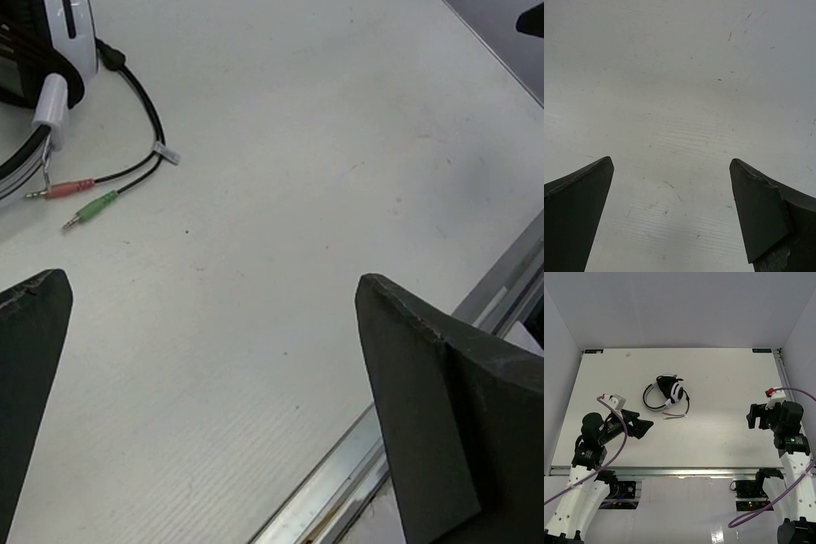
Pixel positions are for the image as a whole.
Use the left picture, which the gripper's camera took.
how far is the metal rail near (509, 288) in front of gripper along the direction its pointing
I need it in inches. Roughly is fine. about 8 in
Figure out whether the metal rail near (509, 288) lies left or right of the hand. right
